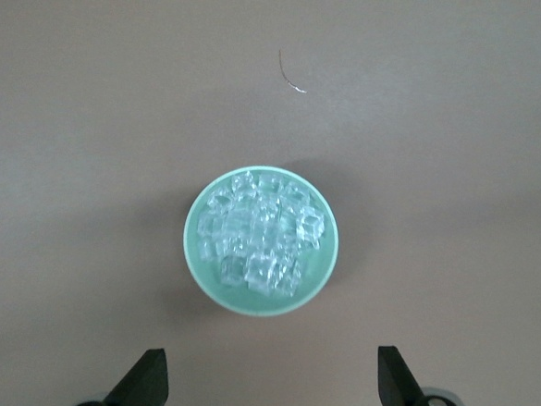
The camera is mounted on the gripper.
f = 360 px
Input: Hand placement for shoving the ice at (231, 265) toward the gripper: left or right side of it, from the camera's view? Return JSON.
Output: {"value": "left"}
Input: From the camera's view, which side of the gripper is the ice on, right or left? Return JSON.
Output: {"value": "left"}
